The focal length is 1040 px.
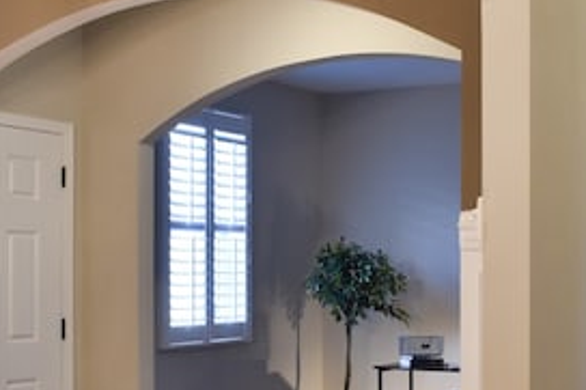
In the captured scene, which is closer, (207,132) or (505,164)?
(505,164)

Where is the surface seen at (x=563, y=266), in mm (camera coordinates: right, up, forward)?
(731, -190, 2754)

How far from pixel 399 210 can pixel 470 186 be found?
16.0ft

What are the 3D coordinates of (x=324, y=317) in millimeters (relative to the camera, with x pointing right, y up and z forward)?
(254, -993, 8392)

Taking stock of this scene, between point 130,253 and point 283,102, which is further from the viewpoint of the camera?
point 283,102

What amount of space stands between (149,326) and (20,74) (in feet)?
4.71

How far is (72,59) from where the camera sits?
5.78 m

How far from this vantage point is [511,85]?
2581 mm

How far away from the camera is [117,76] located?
570 cm

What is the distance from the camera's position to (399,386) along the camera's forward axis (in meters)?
8.12

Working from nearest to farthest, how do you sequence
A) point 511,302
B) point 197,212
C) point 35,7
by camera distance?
point 511,302, point 35,7, point 197,212

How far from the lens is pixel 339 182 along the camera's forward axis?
8.57m

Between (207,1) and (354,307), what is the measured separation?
2.98 metres

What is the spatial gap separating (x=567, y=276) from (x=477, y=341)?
58 centimetres

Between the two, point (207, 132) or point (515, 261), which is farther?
point (207, 132)

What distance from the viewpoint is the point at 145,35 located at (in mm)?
5617

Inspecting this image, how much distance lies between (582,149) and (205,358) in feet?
15.7

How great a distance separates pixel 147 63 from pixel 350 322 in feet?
9.54

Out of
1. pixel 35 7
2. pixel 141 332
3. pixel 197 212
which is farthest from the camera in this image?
pixel 197 212

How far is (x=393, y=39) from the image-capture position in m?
4.76

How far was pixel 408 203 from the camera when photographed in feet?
27.0

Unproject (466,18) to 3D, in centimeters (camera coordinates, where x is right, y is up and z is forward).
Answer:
(59, 60, 356)

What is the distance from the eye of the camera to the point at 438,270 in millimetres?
8044
